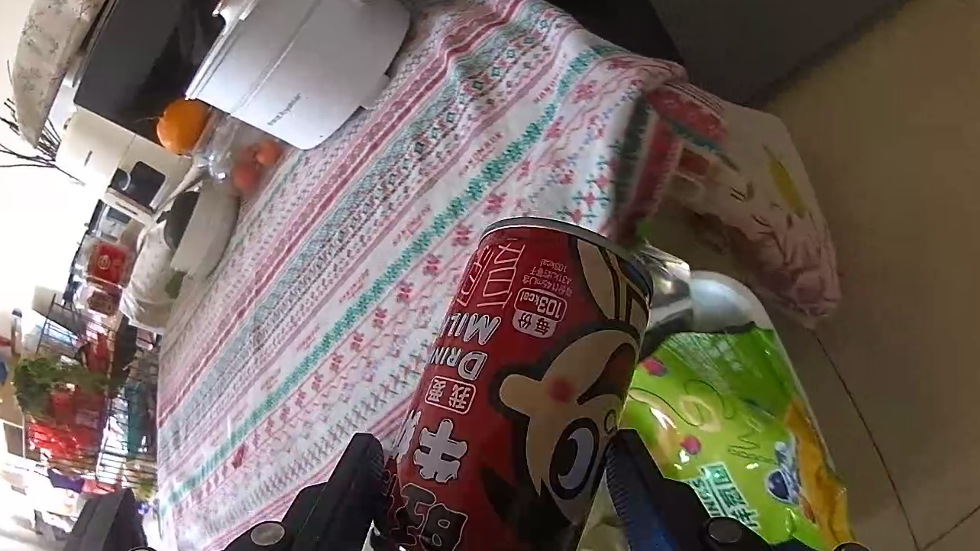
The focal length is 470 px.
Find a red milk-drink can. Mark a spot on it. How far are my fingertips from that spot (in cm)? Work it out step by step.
Where the fingertips would meet: at (500, 450), depth ~ 12.9 cm
Red milk-drink can: at (495, 457), depth ~ 9.2 cm
Forward = object depth - fingertip depth = 9.2 - 12.9 = -3.7 cm
Right of the fingertips ~ -0.1 cm
Down from the fingertips ~ -0.9 cm
Distance = sqrt(forward**2 + right**2 + down**2) = sqrt((-3.7)**2 + (-0.1)**2 + (-0.9)**2) = 3.8 cm
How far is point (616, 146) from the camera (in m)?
0.209
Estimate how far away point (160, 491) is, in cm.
55.3
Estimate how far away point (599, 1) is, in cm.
46.1
